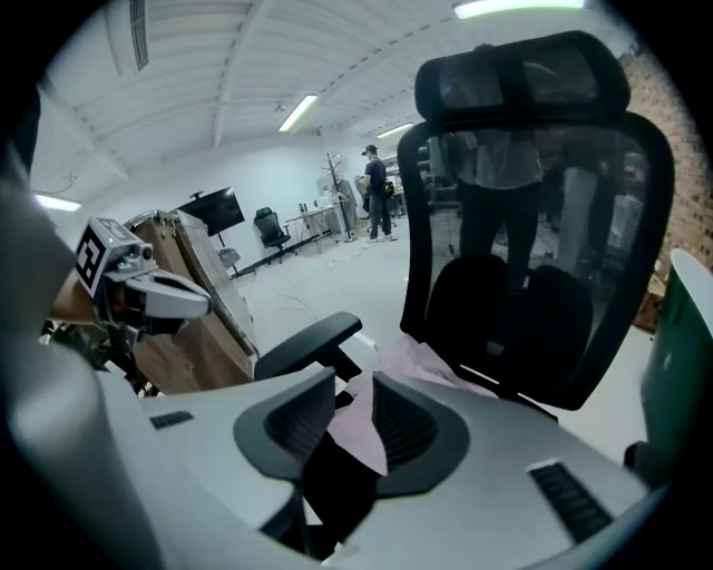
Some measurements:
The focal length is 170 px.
1. Is point <345, 202> out past 2 meters from the camera?
yes
2. In terms of distance to the camera, which is greater: point <481, 245> or point <263, 245>?
point <263, 245>
3. Distance of point <224, 278> from the lens? [metres]
1.10
4. Nearer to camera: point <364, 223>, or point <404, 233>?
point <404, 233>
5. Work out how far point <389, 323> is from the camera's viewpoint. [metres]
1.21
6. what is distance between point <404, 233> and point <389, 323>
[metres]
2.34
